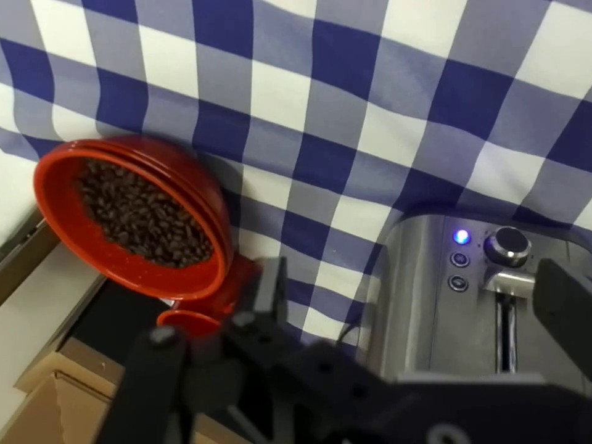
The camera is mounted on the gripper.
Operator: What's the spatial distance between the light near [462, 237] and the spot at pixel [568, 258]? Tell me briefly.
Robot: approx 67 millimeters
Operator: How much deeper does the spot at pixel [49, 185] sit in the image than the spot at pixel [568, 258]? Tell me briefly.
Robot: About 89 millimeters.
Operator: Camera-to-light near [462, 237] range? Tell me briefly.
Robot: Roughly 292 millimeters from the viewpoint.
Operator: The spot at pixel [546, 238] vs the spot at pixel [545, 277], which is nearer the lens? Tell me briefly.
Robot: It looks like the spot at pixel [545, 277] is nearer.
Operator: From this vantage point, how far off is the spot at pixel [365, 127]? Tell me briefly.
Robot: Somewhere near 304 millimeters.
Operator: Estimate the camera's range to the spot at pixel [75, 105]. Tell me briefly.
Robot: Roughly 372 millimeters.
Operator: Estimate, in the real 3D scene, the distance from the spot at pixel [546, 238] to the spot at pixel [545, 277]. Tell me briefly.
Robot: 159 millimeters or so.
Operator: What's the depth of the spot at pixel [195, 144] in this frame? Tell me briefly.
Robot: Maybe 361 millimeters.
